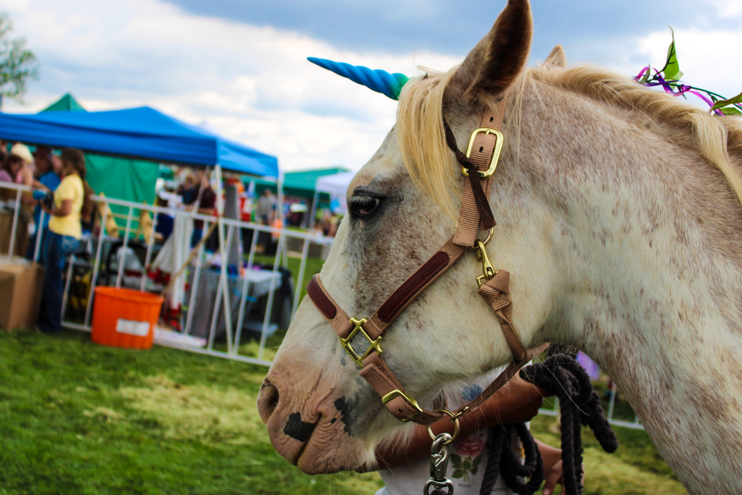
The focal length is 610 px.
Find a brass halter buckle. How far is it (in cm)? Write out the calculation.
Position in the image: (350, 337)
Edge pixels: (354, 318), (363, 366)
Size in pixels = √((363 − 354)² + (366 − 318)²) = 49 px
Real size ≈ 7.0 cm
Depth = focal length × real size ÷ size in pixels = 610 × 7.0 ÷ 49 = 87.1 cm
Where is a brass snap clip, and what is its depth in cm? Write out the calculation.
Position in the image: (484, 263)
Edge pixels: (480, 240), (481, 285)
Size in pixels = √((481 − 480)² + (285 − 240)²) = 45 px
Real size ≈ 5.9 cm
Depth = focal length × real size ÷ size in pixels = 610 × 5.9 ÷ 45 = 80.0 cm
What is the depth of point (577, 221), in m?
0.798
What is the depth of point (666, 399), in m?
0.744
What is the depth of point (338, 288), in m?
0.899
